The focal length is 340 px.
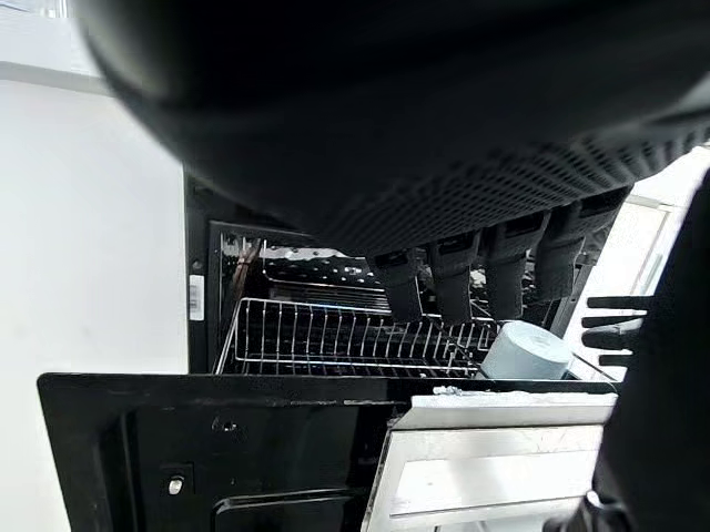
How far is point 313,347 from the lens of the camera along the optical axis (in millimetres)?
619

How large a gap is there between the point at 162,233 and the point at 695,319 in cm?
50.2

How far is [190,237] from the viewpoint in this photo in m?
0.440

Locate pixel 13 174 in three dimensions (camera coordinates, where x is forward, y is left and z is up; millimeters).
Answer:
(366, 397, 116)

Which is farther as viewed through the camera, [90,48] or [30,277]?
[30,277]

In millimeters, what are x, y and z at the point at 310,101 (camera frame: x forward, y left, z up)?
(49, 9, 26)

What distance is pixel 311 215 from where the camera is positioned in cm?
7.0

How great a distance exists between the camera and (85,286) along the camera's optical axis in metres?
0.445

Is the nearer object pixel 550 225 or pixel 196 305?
pixel 550 225

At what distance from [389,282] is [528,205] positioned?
7.1cm

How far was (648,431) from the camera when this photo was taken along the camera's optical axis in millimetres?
93

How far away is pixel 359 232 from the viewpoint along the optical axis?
0.077 m

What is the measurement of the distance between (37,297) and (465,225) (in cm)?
58.2

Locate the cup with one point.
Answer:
(527, 349)

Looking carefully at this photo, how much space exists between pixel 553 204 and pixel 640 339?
0.171ft

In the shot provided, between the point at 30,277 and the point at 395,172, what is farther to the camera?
the point at 30,277

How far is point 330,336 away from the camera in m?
0.621

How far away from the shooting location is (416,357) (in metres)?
0.656
